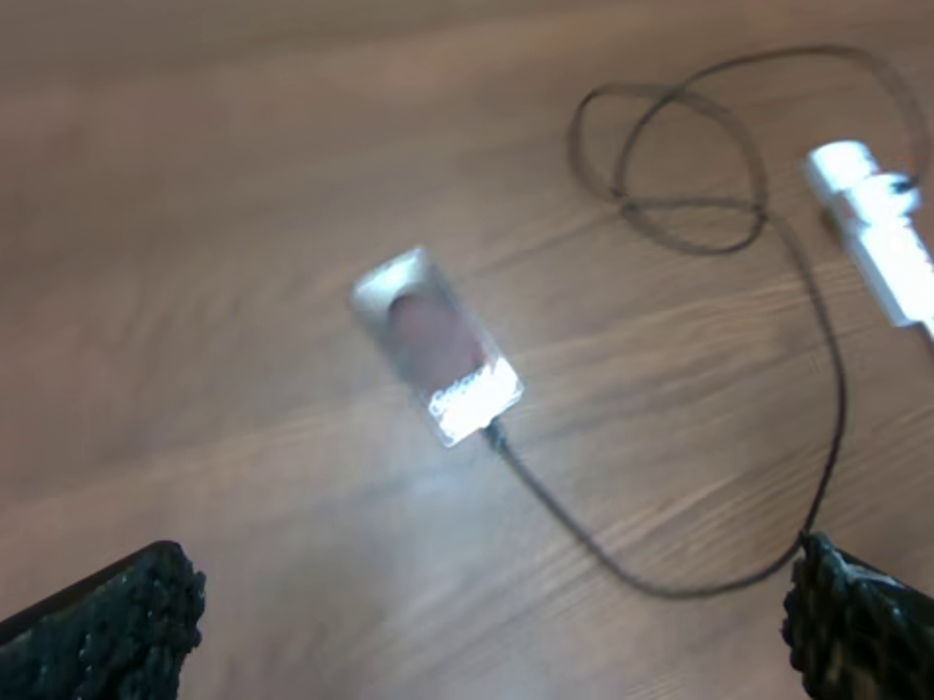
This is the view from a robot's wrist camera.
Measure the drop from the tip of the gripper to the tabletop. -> Approx. 433 mm.
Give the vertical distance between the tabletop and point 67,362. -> Approx. 0 mm.
